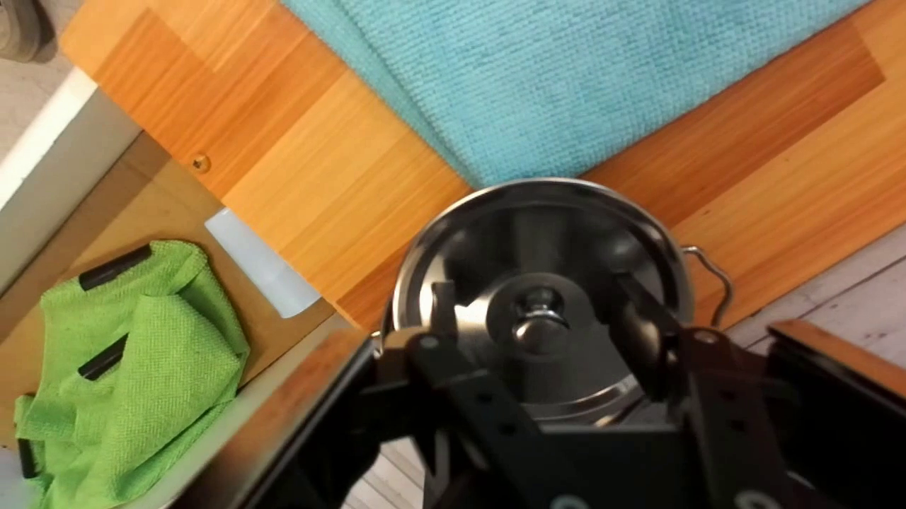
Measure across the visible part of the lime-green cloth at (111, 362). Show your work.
Physical span ≈ 13.1 cm
Opposite edges: (74, 279), (162, 473)
Apparent span = √((162 - 74)² + (473 - 279)²) = 213 px
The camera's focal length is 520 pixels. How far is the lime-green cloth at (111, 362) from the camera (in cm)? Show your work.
Depth = focal length · physical span / apparent span = 520 · 13.1 / 213 = 32.0 cm
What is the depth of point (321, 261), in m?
0.208
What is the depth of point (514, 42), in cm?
16.7
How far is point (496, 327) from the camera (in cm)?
18.3
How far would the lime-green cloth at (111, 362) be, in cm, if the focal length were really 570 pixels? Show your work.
Depth = focal length · physical span / apparent span = 570 · 13.1 / 213 = 35.1 cm
